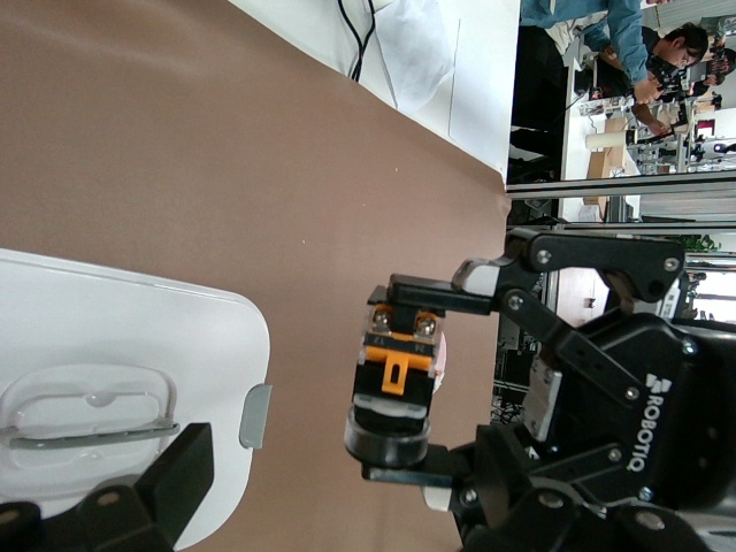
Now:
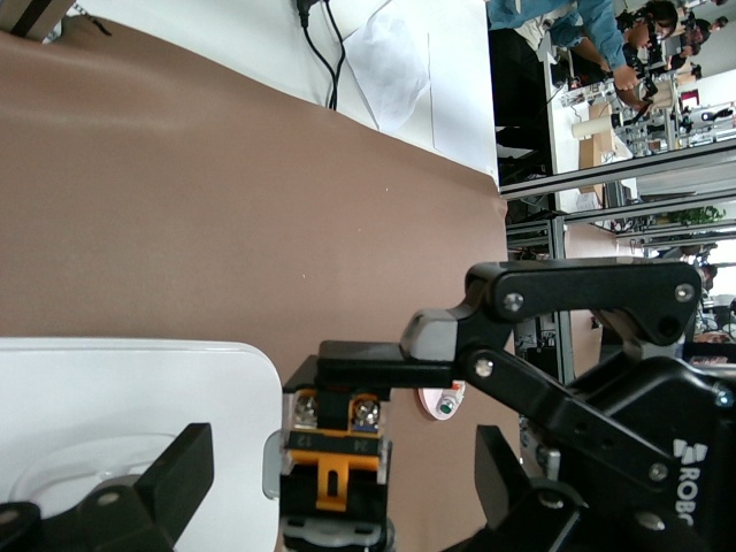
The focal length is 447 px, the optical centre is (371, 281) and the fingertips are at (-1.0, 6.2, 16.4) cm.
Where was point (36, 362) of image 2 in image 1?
[37, 278]
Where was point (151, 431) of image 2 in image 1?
[140, 365]
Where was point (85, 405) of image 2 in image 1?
[80, 329]
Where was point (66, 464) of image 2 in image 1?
[55, 382]
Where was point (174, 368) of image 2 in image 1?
[169, 307]
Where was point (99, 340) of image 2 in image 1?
[100, 268]
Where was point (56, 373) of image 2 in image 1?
[56, 292]
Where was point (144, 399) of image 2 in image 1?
[136, 333]
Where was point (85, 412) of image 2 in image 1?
[79, 335]
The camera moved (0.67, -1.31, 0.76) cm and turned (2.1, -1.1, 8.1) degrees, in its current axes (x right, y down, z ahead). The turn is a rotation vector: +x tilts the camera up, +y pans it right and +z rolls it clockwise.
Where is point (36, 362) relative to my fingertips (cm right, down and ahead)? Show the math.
In image 1: (37, 278)
Lens distortion: small
Without the rotation = (37, 278) rotated by (-2.1, 1.1, -8.1) degrees = (53, 340)
Parallax in y = 340 − 362 = -22 px
Pixels from centre = 340 − 281 = 59 px
Depth = (focal length × move down − pixels from centre × move ahead) / parallax = (447 × (-1.31) − 59 × 0.76) / (-22) = (-585.57 − 44.84) / (-22) = -630.41 / (-22) = 28.7 cm
Right of the camera ≈ -21.8 cm
Down from the camera ≈ 5.3 cm
Offset = (right, down, depth) − fingertips = (-21.8, 5.3, 28.7) − (-1.0, 6.2, 16.4) = (-20.8, -0.9, 12.3) cm
Would closing now pinch that exact spot? no
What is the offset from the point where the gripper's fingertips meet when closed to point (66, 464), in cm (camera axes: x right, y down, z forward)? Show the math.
In image 1: (55, 382)
Lens distortion: small
Without the rotation = (55, 382) rotated by (-2.1, 1.1, -8.1) degrees = (83, 441)
Parallax in y = 441 − 464 = -23 px
Pixels from centre = 441 − 281 = 160 px
Depth = (focal length × move down − pixels from centre × move ahead) / parallax = (447 × (-1.31) − 160 × 0.76) / (-23) = (-585.57 − 121.6) / (-23) = -707.17 / (-23) = 30.7 cm
Right of the camera ≈ -21.2 cm
Down from the camera ≈ 12.8 cm
Offset = (right, down, depth) − fingertips = (-21.2, 12.8, 30.7) − (-1.0, 6.2, 16.4) = (-20.2, 6.6, 14.3) cm
Would closing now pinch that exact spot? no
